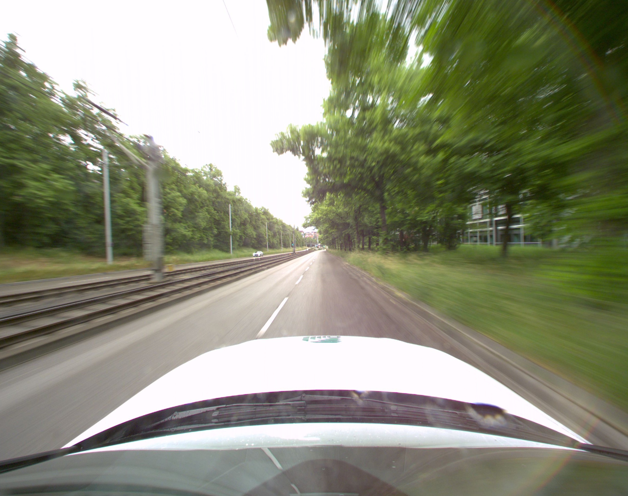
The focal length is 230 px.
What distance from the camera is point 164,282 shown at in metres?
11.3

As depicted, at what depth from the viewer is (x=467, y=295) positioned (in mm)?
4314

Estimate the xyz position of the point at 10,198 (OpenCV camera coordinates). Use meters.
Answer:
(-21.84, -3.36, 16.66)

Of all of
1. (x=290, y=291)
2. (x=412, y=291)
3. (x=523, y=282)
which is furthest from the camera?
(x=290, y=291)

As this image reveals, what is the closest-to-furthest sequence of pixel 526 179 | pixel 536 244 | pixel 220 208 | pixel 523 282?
pixel 523 282 < pixel 526 179 < pixel 536 244 < pixel 220 208

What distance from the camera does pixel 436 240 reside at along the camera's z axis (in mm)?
25700

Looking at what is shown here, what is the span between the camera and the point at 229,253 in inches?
1914

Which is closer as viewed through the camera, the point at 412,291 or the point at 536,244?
the point at 412,291

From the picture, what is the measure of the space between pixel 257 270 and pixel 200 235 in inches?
1193

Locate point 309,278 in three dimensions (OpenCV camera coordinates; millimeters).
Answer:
(-468, 1597, 12089)

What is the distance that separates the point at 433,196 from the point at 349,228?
16.0 metres

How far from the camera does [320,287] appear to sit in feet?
29.7

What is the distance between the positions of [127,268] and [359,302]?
24.7 m

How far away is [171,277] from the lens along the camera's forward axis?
13866mm

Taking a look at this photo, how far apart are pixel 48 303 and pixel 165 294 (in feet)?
11.5

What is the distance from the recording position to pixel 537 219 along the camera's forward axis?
18679 mm

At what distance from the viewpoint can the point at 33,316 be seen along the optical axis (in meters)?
5.41

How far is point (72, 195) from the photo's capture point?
813 inches

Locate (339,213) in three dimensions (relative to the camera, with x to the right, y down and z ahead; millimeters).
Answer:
(2580, -4060, 29453)

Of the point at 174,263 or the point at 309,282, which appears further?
the point at 174,263

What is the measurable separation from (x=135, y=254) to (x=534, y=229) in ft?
133

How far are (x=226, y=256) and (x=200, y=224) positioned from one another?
8.81 m

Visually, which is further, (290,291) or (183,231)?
(183,231)
